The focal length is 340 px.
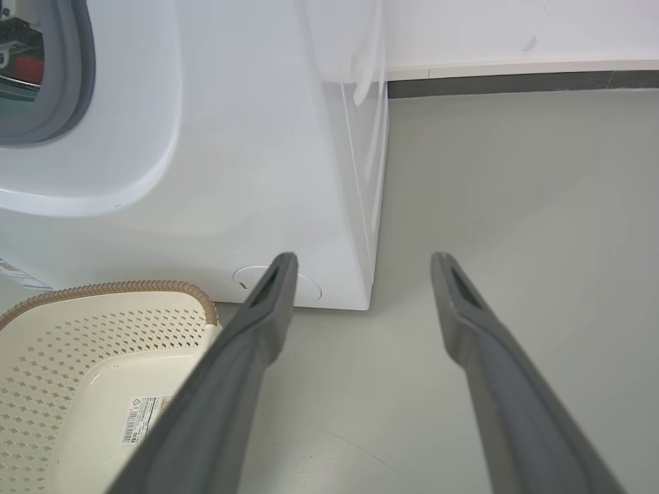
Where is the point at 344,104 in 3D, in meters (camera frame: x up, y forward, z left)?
(0.119, 0.278, -0.012)

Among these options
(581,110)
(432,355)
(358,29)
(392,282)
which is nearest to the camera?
(358,29)

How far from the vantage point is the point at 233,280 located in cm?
45.4

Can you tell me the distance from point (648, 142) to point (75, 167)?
0.909m

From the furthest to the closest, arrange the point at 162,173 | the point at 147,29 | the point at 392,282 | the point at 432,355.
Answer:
the point at 392,282
the point at 432,355
the point at 162,173
the point at 147,29

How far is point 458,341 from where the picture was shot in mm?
84

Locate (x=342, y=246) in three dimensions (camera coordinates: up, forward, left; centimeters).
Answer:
(0.1, 35.1, -1.3)

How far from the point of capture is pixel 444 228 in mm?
565

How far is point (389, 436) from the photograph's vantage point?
402 mm

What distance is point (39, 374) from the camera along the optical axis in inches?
18.32

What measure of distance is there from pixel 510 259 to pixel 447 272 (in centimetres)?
47.7

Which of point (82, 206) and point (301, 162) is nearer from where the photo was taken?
point (301, 162)

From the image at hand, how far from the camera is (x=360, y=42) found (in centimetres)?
37.0

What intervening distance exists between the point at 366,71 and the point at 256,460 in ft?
1.644

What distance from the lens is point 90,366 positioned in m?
0.519

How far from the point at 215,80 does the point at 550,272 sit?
0.502 m

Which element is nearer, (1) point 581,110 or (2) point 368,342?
(2) point 368,342

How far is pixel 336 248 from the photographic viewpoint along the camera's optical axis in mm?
357

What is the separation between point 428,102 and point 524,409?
849 millimetres

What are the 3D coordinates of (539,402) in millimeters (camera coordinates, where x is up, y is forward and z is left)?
(-30, 61, -40)

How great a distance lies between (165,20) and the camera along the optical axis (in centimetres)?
20.2

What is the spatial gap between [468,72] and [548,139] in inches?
9.48

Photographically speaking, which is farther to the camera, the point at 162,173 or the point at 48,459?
the point at 48,459
